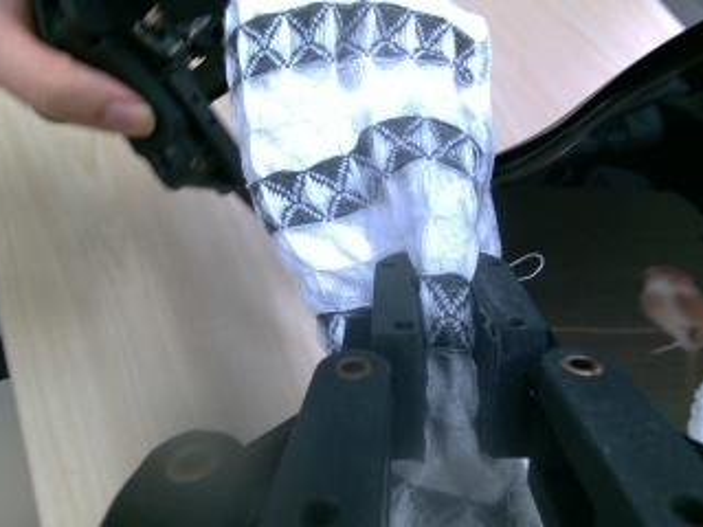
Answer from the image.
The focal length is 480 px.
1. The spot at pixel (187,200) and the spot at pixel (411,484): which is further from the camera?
the spot at pixel (187,200)
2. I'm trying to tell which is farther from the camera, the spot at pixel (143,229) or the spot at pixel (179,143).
the spot at pixel (143,229)
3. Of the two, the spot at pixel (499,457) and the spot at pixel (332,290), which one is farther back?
the spot at pixel (332,290)
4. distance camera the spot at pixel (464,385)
roughly 3.3 inches
